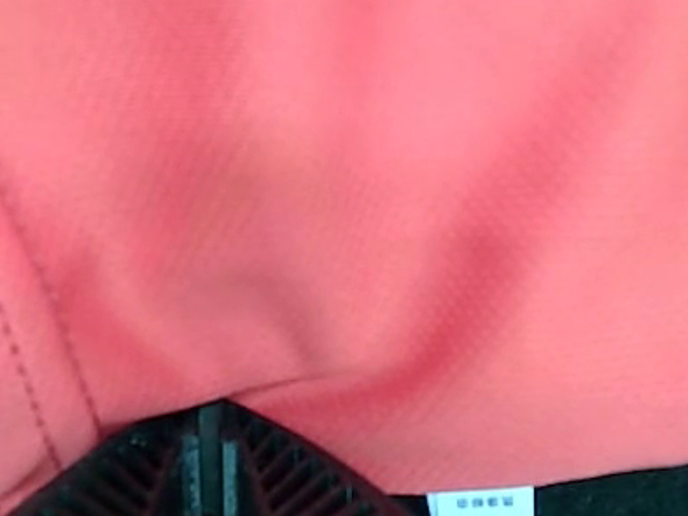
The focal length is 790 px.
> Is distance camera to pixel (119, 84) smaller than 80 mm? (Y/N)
N
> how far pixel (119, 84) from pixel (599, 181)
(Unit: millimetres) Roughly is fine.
67 mm
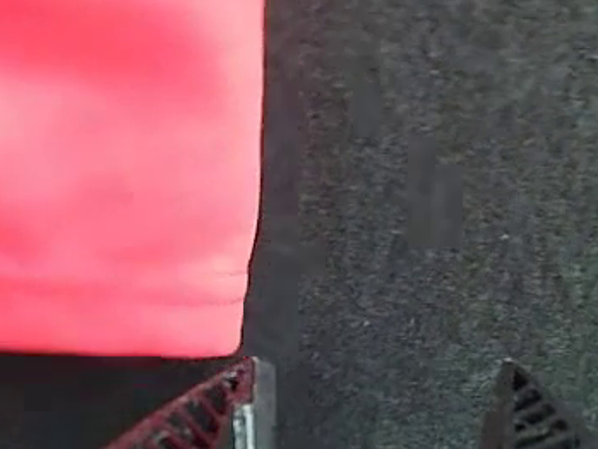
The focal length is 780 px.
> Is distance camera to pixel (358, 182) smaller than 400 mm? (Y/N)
Y
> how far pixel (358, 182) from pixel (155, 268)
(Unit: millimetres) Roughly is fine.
51 mm
